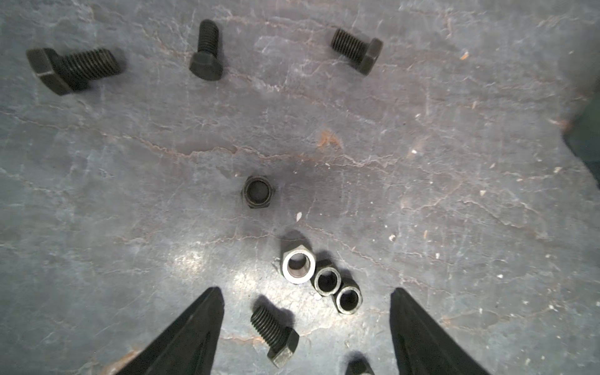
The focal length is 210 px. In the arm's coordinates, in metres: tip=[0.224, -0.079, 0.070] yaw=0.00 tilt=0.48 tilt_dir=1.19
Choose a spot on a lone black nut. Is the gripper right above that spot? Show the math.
Lone black nut: pixel (258, 191)
Going straight down, the gripper lands at: (287, 257)
Error right in the image ≈ -0.019 m
Error up in the image ≈ 0.042 m
Image right, in the arm's axes = (cos(yaw), sin(yaw)) = (cos(0.00), sin(0.00)) = (1.000, 0.000)
Image up, in the arm's axes = (-sin(yaw), cos(yaw)) = (0.000, 1.000)
Move = error right × image right + error up × image up = -0.019 × (1.000, 0.000) + 0.042 × (0.000, 1.000) = (-0.019, 0.042) m
Target = tip + move = (0.224, -0.079) + (-0.019, 0.042) = (0.205, -0.037) m
Distance to move = √((-0.019)² + 0.042²) = 0.046 m
Lined up (within 0.02 m)? 0.046 ≥ 0.02, so no
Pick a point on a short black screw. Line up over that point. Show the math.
Short black screw: pixel (274, 336)
Going straight down, the gripper lands at: (287, 257)
Error right in the image ≈ -0.009 m
Error up in the image ≈ -0.050 m
Image right, in the arm's axes = (cos(yaw), sin(yaw)) = (cos(0.00), sin(0.00)) = (1.000, 0.000)
Image up, in the arm's axes = (-sin(yaw), cos(yaw)) = (0.000, 1.000)
Move = error right × image right + error up × image up = -0.009 × (1.000, 0.000) + (-0.050) × (0.000, 1.000) = (-0.009, -0.050) m
Target = tip + move = (0.224, -0.079) + (-0.009, -0.050) = (0.215, -0.129) m
Distance to move = √((-0.009)² + (-0.050)²) = 0.051 m
Lined up to begin with (within 0.02 m)? 0.051 ≥ 0.02, so no
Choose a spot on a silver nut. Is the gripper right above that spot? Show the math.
Silver nut: pixel (298, 266)
Going straight down, the gripper lands at: (287, 257)
Error right in the image ≈ 0.010 m
Error up in the image ≈ -0.011 m
Image right, in the arm's axes = (cos(yaw), sin(yaw)) = (cos(0.00), sin(0.00)) = (1.000, 0.000)
Image up, in the arm's axes = (-sin(yaw), cos(yaw)) = (0.000, 1.000)
Move = error right × image right + error up × image up = 0.010 × (1.000, 0.000) + (-0.011) × (0.000, 1.000) = (0.010, -0.011) m
Target = tip + move = (0.224, -0.079) + (0.010, -0.011) = (0.234, -0.090) m
Distance to move = √(0.010² + (-0.011)²) = 0.015 m
Lined up (within 0.02 m)? 0.015 < 0.02, so yes
